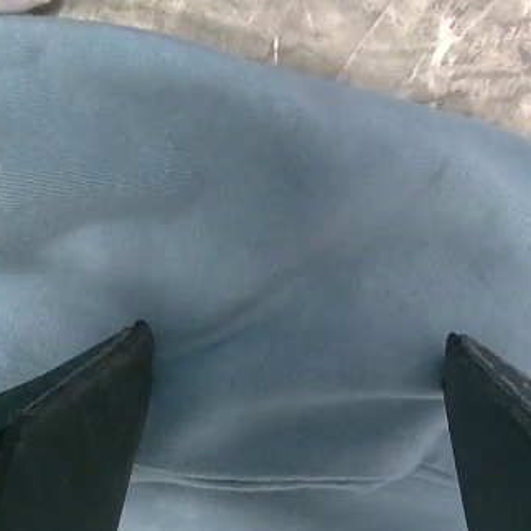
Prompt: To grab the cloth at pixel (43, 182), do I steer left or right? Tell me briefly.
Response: From what I can see, left.

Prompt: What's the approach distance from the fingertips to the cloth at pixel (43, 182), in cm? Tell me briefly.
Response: 1.7cm or so.

